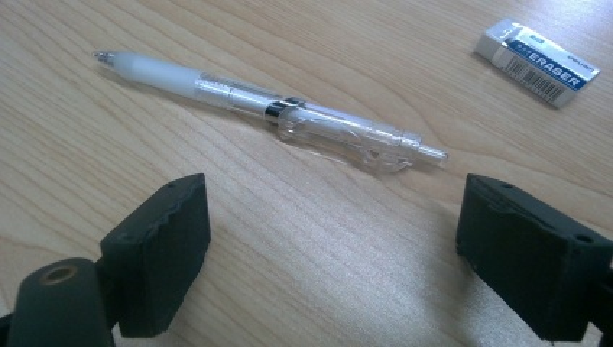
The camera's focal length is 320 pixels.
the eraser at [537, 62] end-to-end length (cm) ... 4.2
